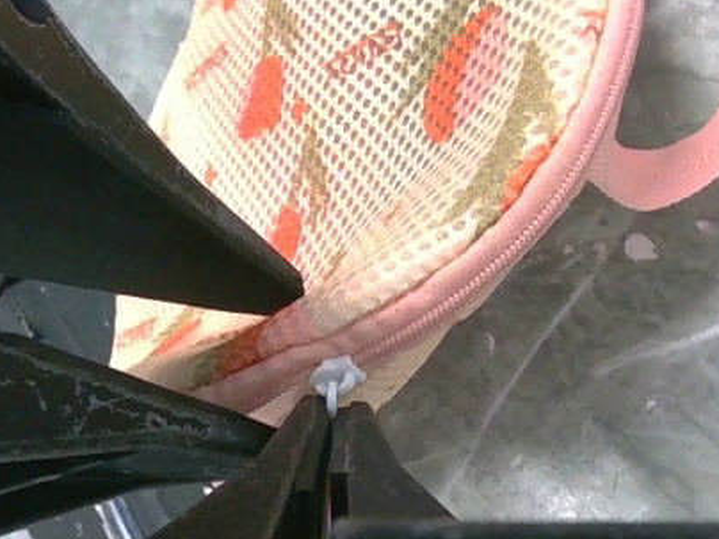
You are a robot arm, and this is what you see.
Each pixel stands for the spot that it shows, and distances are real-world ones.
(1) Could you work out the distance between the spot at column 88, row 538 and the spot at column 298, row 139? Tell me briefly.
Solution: Somewhere around 203 millimetres.
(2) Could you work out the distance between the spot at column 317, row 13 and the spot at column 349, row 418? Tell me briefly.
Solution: Somewhere around 109 millimetres.
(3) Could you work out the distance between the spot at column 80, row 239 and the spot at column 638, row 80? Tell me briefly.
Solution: Somewhere around 140 millimetres.
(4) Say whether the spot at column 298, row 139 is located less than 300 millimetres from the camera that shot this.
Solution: yes
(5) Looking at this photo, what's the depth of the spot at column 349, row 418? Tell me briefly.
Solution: 128 millimetres.
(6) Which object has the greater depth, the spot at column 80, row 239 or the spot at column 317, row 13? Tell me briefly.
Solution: I think the spot at column 317, row 13.
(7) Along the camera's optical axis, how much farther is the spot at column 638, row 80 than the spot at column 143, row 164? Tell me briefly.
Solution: About 72 millimetres further away.
